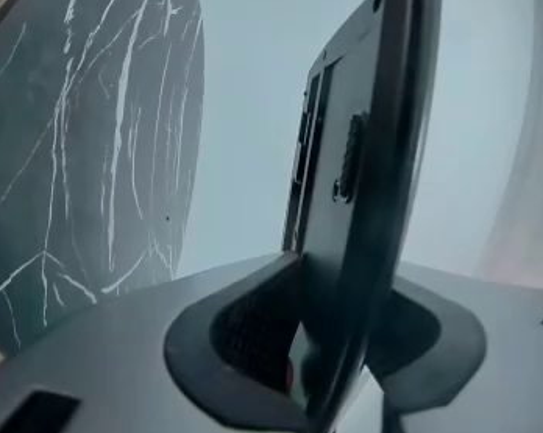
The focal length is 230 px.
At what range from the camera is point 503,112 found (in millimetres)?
850

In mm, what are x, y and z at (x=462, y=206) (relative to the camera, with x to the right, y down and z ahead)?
(1078, 9, 1101)

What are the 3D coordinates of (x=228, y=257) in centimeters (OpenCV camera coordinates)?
(-18.1, 17.7, 104.6)

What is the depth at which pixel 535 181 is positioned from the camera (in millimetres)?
1183

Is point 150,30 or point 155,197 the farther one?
point 155,197

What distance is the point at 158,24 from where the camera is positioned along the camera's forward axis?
288mm

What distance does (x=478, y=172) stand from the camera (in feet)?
3.314

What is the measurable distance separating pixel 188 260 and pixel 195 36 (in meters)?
0.844

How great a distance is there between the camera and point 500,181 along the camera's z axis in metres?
1.067

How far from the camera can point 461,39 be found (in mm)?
654

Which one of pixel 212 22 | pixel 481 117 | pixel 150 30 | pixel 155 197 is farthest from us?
pixel 481 117

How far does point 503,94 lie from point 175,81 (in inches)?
62.39

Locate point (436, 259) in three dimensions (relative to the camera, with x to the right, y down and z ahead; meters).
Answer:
(0.961, 0.316, 1.250)

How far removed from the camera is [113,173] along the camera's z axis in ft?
1.018

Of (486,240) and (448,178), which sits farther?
(486,240)

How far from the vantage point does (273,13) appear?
24.21 inches

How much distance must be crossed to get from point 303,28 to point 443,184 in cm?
102.5

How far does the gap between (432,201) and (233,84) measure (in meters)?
1.106

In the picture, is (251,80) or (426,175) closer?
(251,80)

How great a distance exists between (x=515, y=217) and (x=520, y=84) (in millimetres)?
1062

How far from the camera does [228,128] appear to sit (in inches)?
31.79

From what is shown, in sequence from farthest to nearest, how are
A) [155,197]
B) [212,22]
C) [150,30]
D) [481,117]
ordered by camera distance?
1. [481,117]
2. [212,22]
3. [155,197]
4. [150,30]

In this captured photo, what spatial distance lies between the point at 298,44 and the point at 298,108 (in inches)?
9.38
